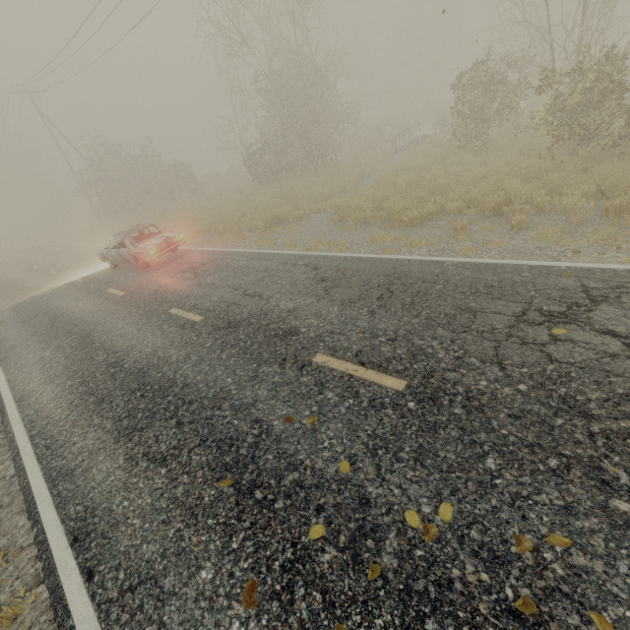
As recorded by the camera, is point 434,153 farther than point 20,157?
No

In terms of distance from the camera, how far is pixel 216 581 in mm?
2814

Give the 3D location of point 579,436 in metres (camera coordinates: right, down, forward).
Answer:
(2.43, 1.12, 2.89)

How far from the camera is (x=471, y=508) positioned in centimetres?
268

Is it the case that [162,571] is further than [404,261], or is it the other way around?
[404,261]

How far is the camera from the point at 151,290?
9.88 metres

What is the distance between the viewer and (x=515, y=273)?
5.43 metres

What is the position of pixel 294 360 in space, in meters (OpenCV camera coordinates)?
(-0.32, 0.72, 4.98)

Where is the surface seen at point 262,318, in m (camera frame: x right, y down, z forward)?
(-1.07, 0.07, 6.41)

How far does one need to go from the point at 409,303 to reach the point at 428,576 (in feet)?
12.5

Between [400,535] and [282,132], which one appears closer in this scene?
[400,535]

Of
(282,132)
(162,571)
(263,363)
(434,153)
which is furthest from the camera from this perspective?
(282,132)

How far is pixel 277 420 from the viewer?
161 inches

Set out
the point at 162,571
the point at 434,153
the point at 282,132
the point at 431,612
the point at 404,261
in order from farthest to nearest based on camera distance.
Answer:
the point at 282,132 > the point at 434,153 > the point at 404,261 > the point at 162,571 > the point at 431,612

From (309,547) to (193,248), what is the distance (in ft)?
41.9

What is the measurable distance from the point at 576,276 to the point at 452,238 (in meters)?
3.09

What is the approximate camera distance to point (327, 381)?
4.40 metres

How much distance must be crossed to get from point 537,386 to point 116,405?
20.5 ft

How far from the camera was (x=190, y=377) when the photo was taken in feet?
17.8

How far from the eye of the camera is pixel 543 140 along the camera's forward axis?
11930 mm

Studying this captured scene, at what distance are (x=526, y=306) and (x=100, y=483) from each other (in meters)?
6.35

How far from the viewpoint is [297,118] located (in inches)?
711
